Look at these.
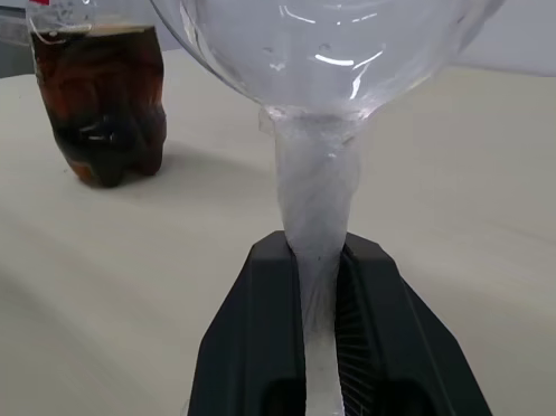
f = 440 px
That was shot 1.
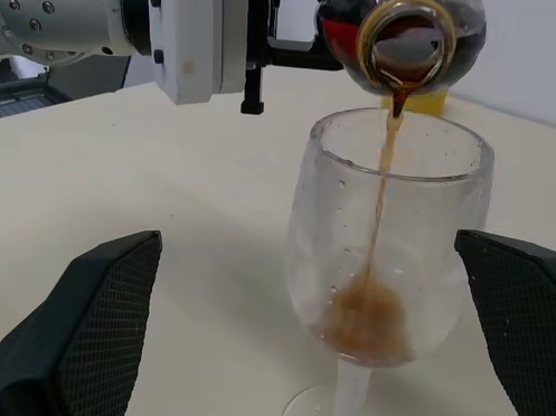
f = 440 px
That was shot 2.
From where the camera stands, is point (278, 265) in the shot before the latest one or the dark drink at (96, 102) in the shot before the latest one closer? The nearer to the camera, of point (278, 265) in the shot before the latest one and the dark drink at (96, 102) in the shot before the latest one, is point (278, 265) in the shot before the latest one.
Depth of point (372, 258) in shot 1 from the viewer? By my estimate, point (372, 258) in shot 1 is 81 millimetres from the camera.
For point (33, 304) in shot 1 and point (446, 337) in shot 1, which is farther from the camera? Given point (33, 304) in shot 1 and point (446, 337) in shot 1, the farther one from the lens is point (33, 304) in shot 1.
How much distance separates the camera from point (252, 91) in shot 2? Point (252, 91) in shot 2 lies at roughly 228 millimetres from the camera.
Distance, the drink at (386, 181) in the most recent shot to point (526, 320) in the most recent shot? A string stretched from the drink at (386, 181) in the most recent shot to point (526, 320) in the most recent shot would measure 74 millimetres.
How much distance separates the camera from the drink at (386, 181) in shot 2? The distance between the lens and the drink at (386, 181) in shot 2 is 147 millimetres.
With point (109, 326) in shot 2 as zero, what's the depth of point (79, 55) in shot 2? The range offset of point (79, 55) in shot 2 beyond point (109, 326) in shot 2 is 166 millimetres.
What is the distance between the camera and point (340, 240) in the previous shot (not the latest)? By my estimate, point (340, 240) in the previous shot (not the latest) is 83 millimetres from the camera.
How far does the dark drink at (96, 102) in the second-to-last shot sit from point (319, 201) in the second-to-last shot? The direct distance between point (319, 201) in the second-to-last shot and the dark drink at (96, 102) in the second-to-last shot works out to 224 millimetres.
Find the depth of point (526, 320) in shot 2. From the lens, point (526, 320) in shot 2 is about 79 millimetres away.
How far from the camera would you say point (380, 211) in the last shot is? The estimated depth of point (380, 211) in the last shot from the camera is 153 millimetres.
